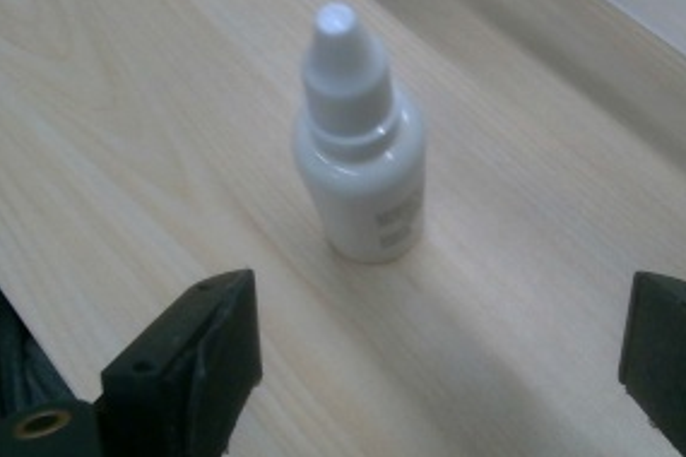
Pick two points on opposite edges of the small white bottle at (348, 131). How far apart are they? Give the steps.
True span ≈ 2.7 cm
Edges: (297, 130), (422, 134)
Span in pixels = sqrt((422 - 297)^2 + (134 - 130)^2) = 125 px
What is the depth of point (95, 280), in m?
0.160
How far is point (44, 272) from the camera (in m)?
0.162
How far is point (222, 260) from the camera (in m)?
0.161
